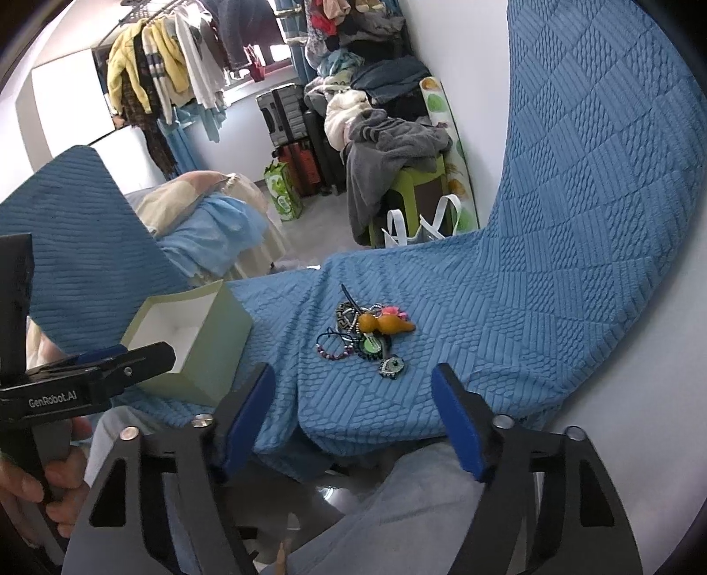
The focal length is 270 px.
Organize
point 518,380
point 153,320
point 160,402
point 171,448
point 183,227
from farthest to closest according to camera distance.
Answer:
point 183,227
point 153,320
point 160,402
point 518,380
point 171,448

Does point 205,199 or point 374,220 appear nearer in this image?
point 205,199

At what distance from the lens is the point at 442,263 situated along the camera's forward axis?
0.481 metres

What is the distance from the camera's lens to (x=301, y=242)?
143.9 cm

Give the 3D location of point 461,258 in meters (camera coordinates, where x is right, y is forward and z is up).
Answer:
(0.210, 0.482, 0.071)

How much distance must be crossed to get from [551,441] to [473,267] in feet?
1.447

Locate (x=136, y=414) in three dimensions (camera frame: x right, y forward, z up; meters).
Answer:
(-0.393, 0.348, -0.218)

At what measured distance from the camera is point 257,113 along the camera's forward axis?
182.9 cm

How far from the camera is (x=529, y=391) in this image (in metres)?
0.282

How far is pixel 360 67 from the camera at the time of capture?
1.011 meters

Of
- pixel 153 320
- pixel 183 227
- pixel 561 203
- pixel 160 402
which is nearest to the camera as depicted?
pixel 561 203

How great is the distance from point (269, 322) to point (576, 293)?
47.7 centimetres

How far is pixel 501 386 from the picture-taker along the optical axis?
11.79 inches

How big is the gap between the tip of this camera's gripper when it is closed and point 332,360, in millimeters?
262

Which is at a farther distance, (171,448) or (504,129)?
(504,129)

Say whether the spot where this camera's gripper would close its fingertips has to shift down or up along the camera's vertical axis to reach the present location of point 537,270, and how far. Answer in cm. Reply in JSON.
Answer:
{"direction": "up", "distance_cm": 7.3}

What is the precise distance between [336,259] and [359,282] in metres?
0.091

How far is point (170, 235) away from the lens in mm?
599

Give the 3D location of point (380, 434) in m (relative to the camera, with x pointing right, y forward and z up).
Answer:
(0.037, 0.308, -0.173)

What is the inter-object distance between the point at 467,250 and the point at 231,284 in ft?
1.707

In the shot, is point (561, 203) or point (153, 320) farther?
point (153, 320)

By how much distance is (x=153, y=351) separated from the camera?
0.127m

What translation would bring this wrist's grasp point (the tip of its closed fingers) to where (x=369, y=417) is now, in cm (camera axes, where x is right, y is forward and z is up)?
(2.2, 18.6, -11.5)

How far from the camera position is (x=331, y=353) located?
1.291 feet

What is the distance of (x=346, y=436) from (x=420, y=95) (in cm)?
121.9

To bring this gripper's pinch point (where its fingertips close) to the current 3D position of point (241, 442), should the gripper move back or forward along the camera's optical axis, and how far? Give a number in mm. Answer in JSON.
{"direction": "back", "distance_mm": 54}

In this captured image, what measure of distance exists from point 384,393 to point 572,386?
26.0 cm
